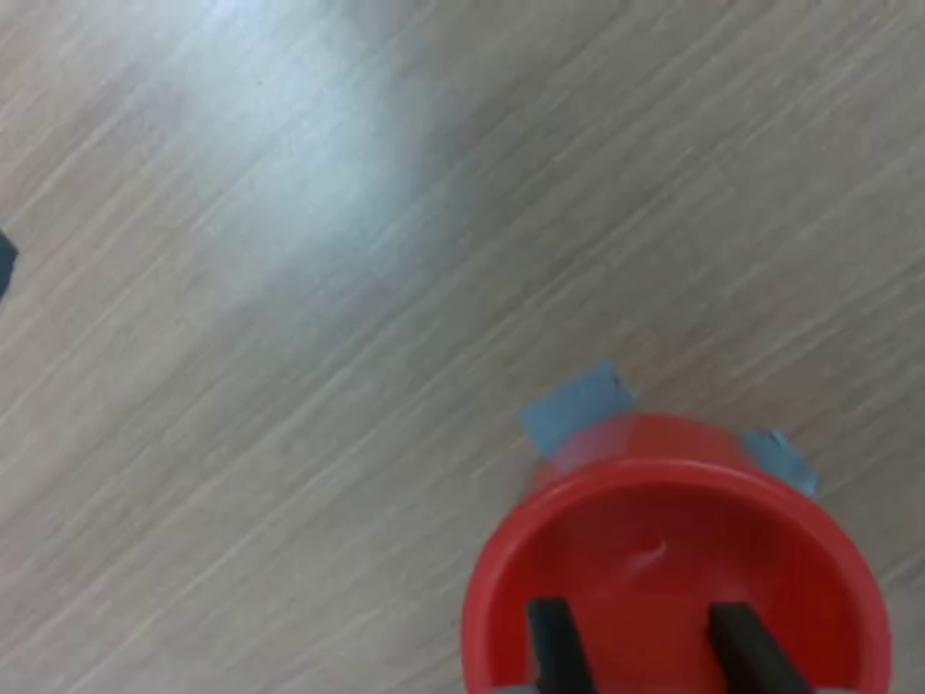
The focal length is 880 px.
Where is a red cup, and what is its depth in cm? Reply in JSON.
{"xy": [651, 521], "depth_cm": 26.9}
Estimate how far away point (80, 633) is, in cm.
31.1
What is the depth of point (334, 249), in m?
0.27
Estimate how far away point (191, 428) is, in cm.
29.1
